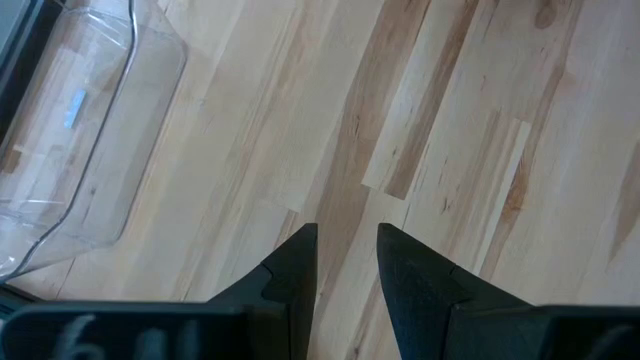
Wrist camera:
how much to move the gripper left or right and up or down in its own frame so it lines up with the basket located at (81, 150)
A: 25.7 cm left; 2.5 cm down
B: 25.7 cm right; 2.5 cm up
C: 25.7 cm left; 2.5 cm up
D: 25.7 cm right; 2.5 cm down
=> A
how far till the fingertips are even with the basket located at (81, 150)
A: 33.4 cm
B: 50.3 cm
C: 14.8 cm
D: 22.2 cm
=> D
